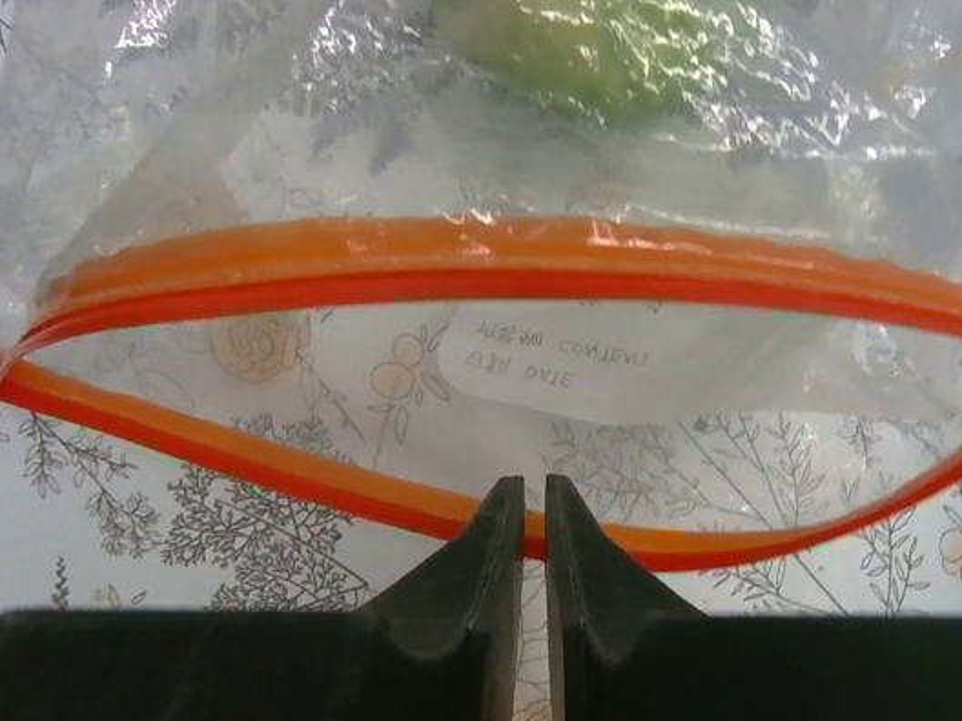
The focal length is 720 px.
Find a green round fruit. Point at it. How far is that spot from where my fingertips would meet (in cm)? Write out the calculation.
Where the fingertips would meet: pixel (533, 493), depth ≈ 14.9 cm
Green round fruit: pixel (605, 37), depth ≈ 21.1 cm
Forward = object depth − fingertip depth = 21.1 − 14.9 = 6.2 cm
Right of the fingertips ≈ 2.1 cm
Down from the fingertips ≈ -12.7 cm
Total distance = √(forward² + right² + down²) = √(6.2² + 2.1² + (-12.7)²) = 14.3 cm
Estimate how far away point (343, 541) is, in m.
0.206
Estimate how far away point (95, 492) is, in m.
0.204
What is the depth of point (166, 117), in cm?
21.4
